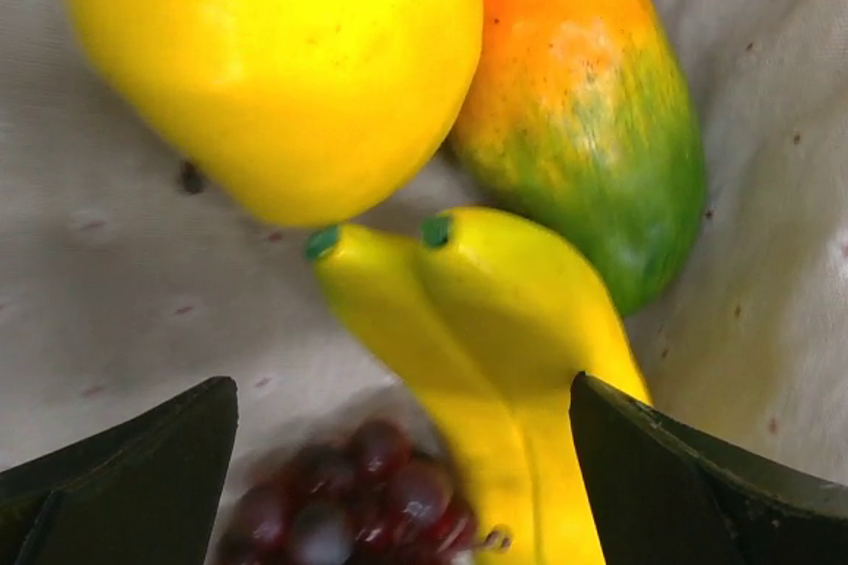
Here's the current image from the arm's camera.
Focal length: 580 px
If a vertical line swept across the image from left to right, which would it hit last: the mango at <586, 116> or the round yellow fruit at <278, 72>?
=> the mango
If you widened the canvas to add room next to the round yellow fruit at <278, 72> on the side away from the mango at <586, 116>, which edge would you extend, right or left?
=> left
